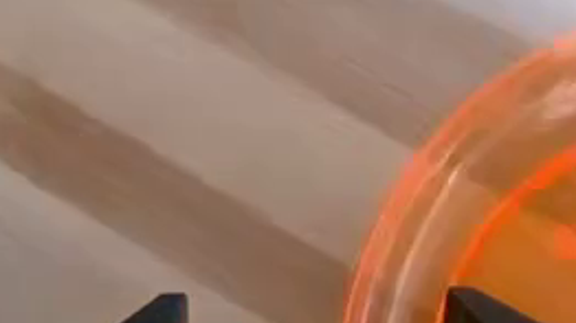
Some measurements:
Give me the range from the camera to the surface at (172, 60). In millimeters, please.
Roughly 145 millimetres.
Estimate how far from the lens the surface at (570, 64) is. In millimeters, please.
Roughly 145 millimetres.
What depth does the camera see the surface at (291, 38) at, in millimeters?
Roughly 149 millimetres.
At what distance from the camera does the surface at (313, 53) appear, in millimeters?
Roughly 148 millimetres.
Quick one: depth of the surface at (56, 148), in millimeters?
Roughly 137 millimetres.
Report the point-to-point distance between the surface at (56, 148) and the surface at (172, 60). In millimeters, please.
Roughly 29 millimetres.
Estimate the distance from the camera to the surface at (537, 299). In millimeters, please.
Roughly 133 millimetres.
